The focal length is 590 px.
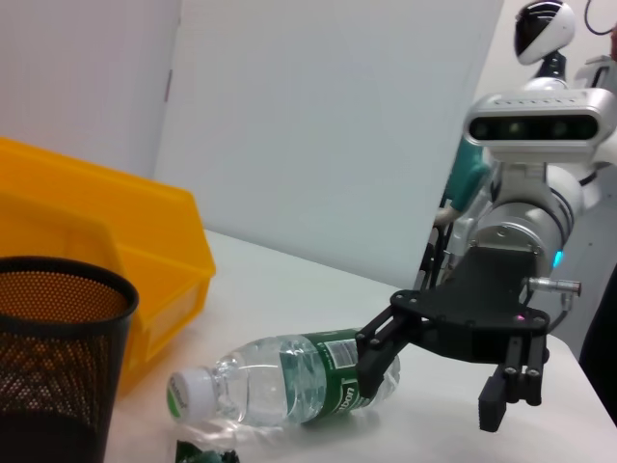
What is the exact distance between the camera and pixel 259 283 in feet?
2.209

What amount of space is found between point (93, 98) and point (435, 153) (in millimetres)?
421

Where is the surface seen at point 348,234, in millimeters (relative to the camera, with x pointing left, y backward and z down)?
(-65, -813, 1)

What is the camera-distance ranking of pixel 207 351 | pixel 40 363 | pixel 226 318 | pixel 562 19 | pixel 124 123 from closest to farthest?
pixel 40 363 → pixel 207 351 → pixel 226 318 → pixel 124 123 → pixel 562 19

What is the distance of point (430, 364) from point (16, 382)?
402mm

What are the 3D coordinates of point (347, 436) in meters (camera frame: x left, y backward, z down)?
(-0.032, -0.416, 0.143)

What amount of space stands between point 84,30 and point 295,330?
366mm

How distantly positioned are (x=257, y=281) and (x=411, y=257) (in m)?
0.236

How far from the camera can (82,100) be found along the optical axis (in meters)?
0.627

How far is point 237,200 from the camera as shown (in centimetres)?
83.5

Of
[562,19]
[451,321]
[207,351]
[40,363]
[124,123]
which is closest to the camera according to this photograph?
[40,363]

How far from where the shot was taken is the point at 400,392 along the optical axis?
50.1 cm

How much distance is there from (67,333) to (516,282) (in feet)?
0.894

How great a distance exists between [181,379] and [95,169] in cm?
21.5

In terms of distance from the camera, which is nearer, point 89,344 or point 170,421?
point 89,344

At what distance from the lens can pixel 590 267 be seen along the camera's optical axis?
1.805 m

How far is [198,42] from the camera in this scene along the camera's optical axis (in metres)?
0.799

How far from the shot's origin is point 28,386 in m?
0.267

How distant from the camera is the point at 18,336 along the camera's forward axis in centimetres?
25.6

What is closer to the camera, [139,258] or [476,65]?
[139,258]

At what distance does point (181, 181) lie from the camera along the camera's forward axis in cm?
84.6

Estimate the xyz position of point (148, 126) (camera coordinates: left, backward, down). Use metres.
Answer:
(0.207, -0.801, -0.146)

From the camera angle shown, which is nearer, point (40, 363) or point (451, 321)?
point (40, 363)
